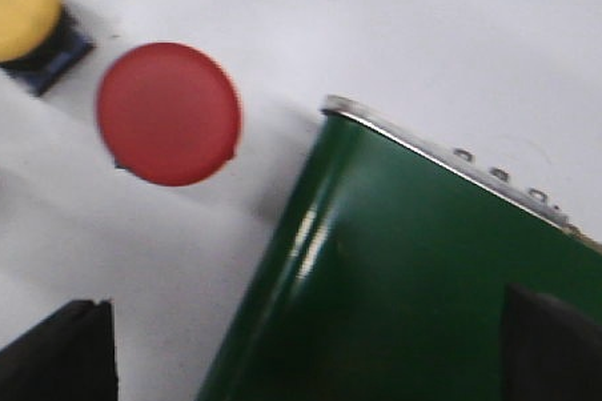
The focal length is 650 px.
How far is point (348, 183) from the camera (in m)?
0.192
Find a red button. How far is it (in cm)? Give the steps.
Position in the image: (168, 111)
Edges: (97, 114), (240, 114)
Size in pixels = 240 - 97 = 143 px
True size ≈ 3.8 cm
Distance from the camera = focal length · true size / size in pixels = 650 · 3.8 / 143 = 17.3 cm
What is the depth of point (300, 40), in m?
0.259
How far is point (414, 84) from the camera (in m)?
0.269
